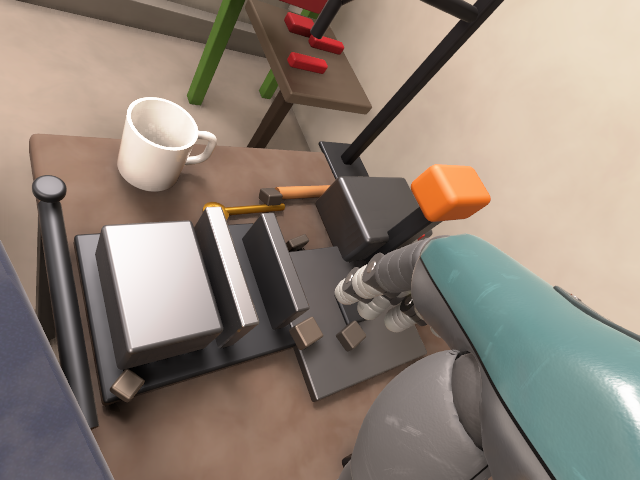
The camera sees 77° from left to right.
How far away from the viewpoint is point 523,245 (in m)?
1.141

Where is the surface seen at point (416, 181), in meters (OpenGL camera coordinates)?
(0.120, 0.072, -0.494)

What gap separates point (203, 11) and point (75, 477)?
1912mm

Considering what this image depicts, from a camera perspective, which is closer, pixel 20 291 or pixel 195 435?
pixel 20 291

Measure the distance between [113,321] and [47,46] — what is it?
1.469 metres

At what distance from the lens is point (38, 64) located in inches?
52.57

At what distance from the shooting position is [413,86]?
2.041 ft

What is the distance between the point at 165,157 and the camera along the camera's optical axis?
18.24 inches

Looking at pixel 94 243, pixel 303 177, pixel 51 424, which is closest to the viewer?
pixel 51 424

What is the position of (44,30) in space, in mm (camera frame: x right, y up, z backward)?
(-977, 743, -1415)

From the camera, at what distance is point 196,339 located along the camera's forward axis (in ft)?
1.253

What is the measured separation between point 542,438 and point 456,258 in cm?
5.8

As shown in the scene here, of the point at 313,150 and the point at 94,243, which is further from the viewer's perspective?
the point at 313,150

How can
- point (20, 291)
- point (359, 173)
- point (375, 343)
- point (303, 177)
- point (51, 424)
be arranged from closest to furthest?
point (51, 424), point (20, 291), point (375, 343), point (303, 177), point (359, 173)

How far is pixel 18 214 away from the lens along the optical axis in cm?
107.8

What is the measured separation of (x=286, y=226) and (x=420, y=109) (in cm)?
95.9

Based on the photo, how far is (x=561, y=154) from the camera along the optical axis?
3.428 feet

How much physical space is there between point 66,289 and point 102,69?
55.55 inches

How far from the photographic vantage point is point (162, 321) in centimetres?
36.7

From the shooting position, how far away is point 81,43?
1.473 m

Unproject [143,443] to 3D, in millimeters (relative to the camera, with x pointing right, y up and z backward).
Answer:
(-169, -195, -382)

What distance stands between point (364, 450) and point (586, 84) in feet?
3.879

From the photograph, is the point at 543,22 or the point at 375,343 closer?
the point at 375,343
